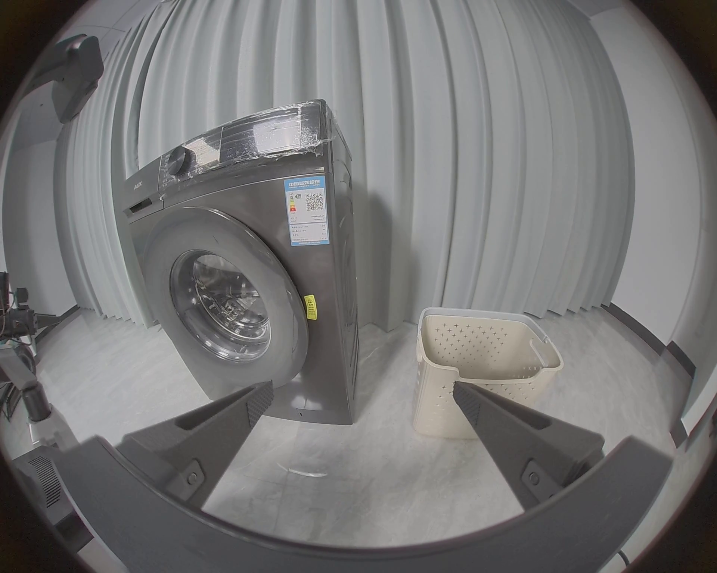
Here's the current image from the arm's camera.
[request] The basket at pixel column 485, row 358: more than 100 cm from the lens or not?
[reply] Nope
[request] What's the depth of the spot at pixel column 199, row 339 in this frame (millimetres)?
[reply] It's roughly 459 mm from the lens.
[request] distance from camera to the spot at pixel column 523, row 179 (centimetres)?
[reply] The camera is 68.0 cm from the spot at pixel column 523, row 179.
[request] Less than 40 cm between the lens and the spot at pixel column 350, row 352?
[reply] Nope
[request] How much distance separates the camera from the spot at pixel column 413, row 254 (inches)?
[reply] Approximately 36.4 in.
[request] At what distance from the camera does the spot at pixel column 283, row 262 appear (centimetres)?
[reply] Its depth is about 33.9 cm.
